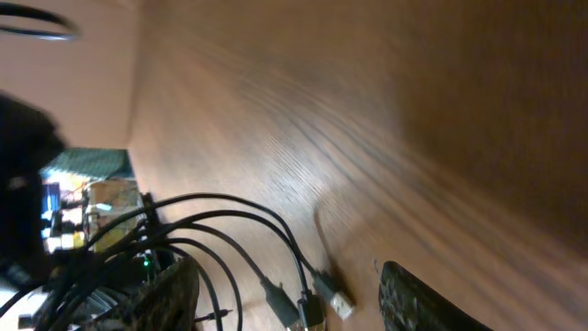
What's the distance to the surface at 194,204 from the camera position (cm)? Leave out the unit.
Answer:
41.2
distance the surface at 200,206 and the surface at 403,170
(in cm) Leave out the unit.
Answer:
29.7
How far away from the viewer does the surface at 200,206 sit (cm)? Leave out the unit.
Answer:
38.9
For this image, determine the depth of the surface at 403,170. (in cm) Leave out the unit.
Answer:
15.6
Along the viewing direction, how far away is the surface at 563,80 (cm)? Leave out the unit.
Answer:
10.6
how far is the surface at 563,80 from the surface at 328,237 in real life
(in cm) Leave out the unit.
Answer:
14.2
